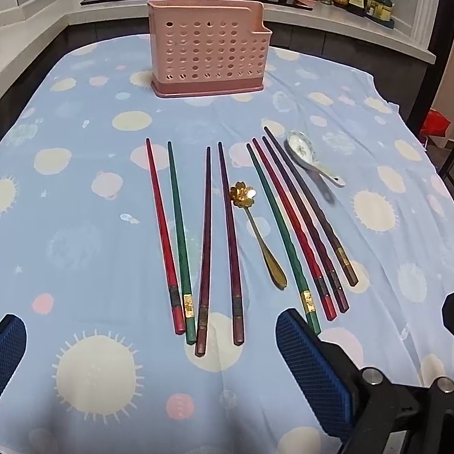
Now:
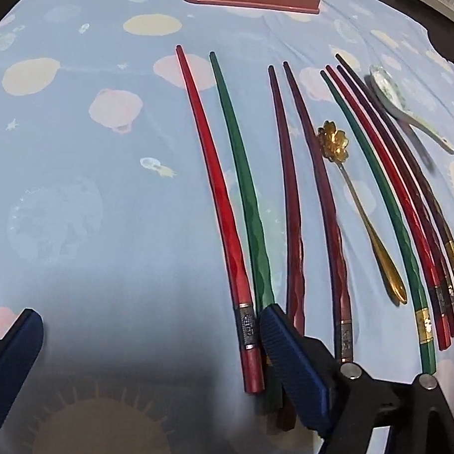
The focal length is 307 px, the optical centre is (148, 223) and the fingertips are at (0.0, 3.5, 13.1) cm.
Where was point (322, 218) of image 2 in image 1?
[227, 241]
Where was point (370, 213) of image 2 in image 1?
[265, 236]
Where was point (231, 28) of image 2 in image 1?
[187, 117]
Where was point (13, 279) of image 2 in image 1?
[51, 278]
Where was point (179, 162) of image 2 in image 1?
[142, 215]
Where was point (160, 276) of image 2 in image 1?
[131, 274]
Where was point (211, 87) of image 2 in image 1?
[165, 168]
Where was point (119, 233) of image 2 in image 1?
[109, 253]
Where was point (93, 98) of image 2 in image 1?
[94, 178]
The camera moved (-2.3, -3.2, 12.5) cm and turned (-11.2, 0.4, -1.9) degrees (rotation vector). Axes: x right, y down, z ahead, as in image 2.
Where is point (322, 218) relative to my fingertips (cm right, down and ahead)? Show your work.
Same point in image 1: (227, 241)
Lens distortion: too large to triangulate
Depth ≈ 14.6 cm
Right of the camera ≈ 9.3 cm
Down from the camera ≈ -0.3 cm
From the fingertips = (right, down, depth) − fingertips = (9.3, -0.3, 14.6) − (0.0, 3.5, 13.1) = (9.3, -3.8, 1.5) cm
Between the fingers? no
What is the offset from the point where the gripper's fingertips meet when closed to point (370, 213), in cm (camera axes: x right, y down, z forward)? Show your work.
Same point in image 1: (265, 236)
Lens distortion: too large to triangulate
Depth ≈ 14.6 cm
Right of the camera ≈ 13.1 cm
Down from the camera ≈ -0.6 cm
From the fingertips = (right, down, depth) − fingertips = (13.1, -0.6, 14.6) − (0.0, 3.5, 13.1) = (13.1, -4.1, 1.5) cm
Between the fingers? no
